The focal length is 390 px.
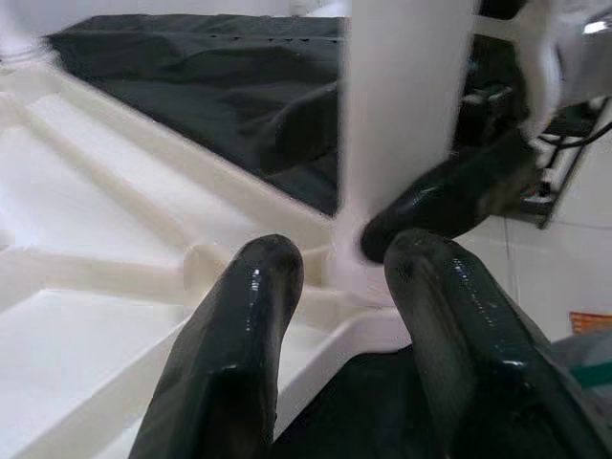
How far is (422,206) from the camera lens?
0.120 metres

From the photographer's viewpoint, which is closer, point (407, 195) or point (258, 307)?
point (258, 307)

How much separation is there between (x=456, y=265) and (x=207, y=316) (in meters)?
0.046

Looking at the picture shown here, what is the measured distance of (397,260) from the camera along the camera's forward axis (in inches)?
3.65

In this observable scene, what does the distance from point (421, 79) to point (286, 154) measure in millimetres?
81

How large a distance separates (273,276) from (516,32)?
12.7 centimetres

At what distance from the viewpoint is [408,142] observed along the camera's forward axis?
4.71 inches

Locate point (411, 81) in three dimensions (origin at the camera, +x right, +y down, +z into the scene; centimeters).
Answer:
(2.9, -4.1, 10.9)

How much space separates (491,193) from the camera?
122mm

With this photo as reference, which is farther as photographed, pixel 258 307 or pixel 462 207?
pixel 462 207

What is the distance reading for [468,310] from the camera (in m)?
0.063

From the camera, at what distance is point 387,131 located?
0.388 feet

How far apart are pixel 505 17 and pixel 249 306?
134mm

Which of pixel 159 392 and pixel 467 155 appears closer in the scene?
pixel 159 392

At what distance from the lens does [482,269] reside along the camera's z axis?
0.072 m

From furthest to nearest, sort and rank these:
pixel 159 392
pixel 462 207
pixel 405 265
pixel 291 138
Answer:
pixel 291 138 > pixel 462 207 > pixel 405 265 > pixel 159 392

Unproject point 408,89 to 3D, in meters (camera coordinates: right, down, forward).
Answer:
(0.028, -0.040, 0.111)

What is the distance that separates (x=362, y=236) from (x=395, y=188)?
19 millimetres

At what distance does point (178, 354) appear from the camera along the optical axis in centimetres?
6.3

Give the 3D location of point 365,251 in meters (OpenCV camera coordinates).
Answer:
(0.019, 0.008, 0.130)

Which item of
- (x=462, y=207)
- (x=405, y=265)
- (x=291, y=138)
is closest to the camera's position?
(x=405, y=265)

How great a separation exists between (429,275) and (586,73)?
188 millimetres

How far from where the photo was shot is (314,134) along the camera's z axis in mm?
181
